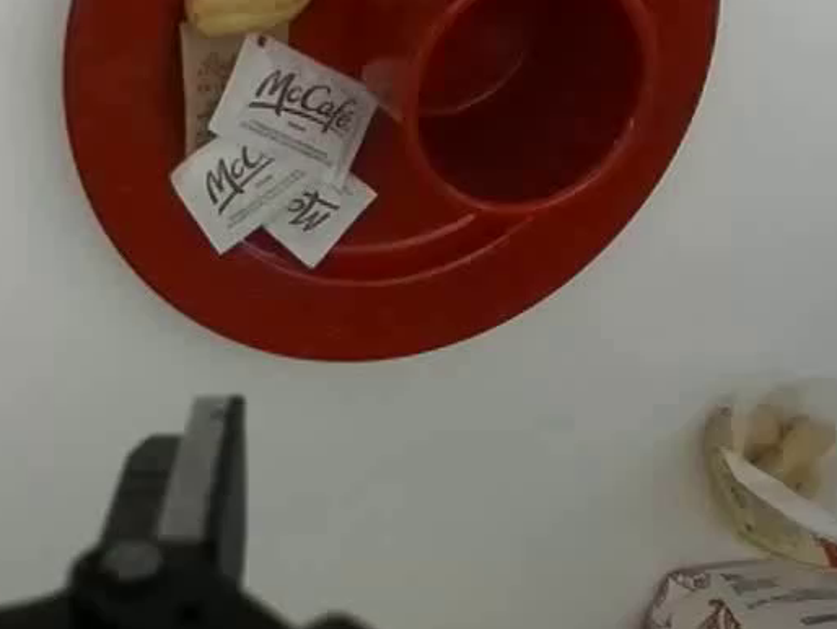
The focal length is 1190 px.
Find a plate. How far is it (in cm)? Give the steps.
Position in the image: (373, 323)
Edges: (65, 43), (712, 43)
Apparent span = 712 - 65 = 647 px
Actual span: about 26.3 cm
Depth = focal length * actual span / apparent span = 1190 * 26.3 / 647 = 48.4 cm
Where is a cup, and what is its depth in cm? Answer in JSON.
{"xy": [530, 83], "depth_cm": 47.4}
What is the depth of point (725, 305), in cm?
59.1
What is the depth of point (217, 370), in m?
0.530
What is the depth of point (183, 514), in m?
0.127
